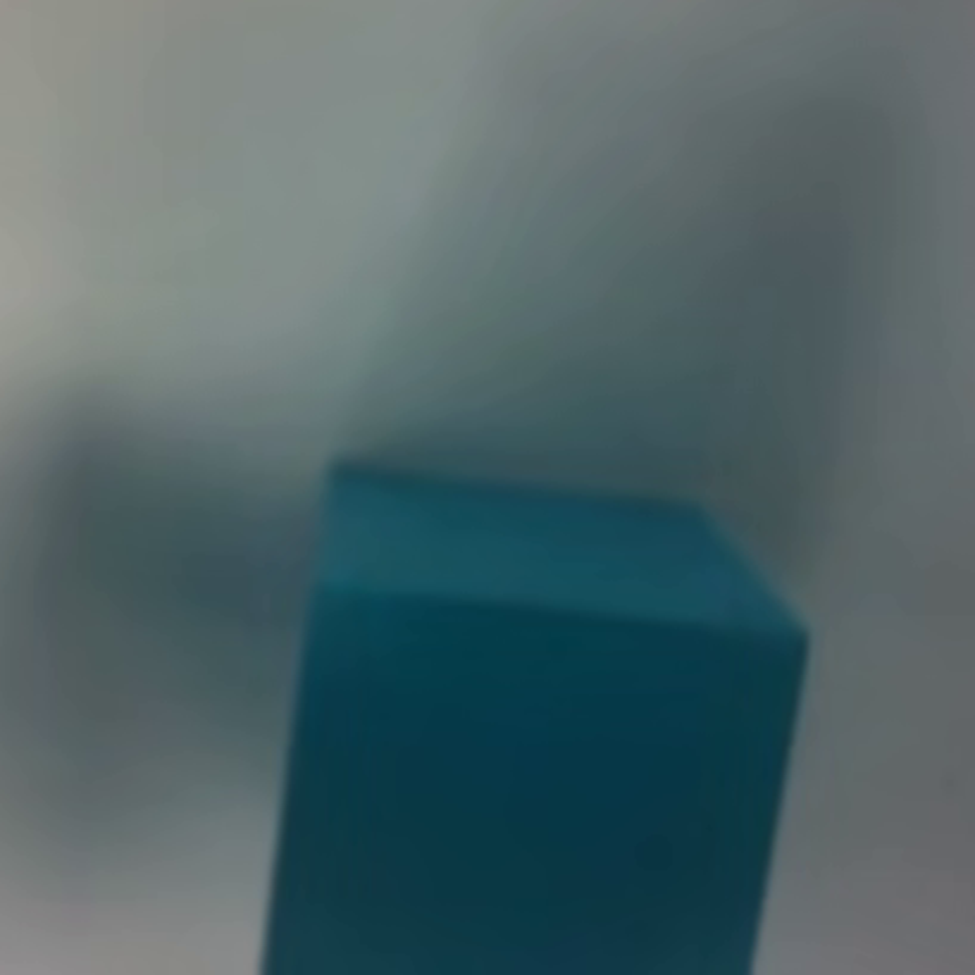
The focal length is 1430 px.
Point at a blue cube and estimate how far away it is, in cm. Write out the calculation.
Position in the image: (528, 735)
Edges: (293, 716), (783, 778)
Apparent size = √((783 − 293)² + (778 − 716)²) = 494 px
True size ≈ 3.6 cm
Depth = focal length × true size ÷ apparent size = 1430 × 3.6 ÷ 494 = 10.4 cm
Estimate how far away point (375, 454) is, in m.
0.144
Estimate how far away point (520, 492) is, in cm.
14.5
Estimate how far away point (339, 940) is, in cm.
10.7
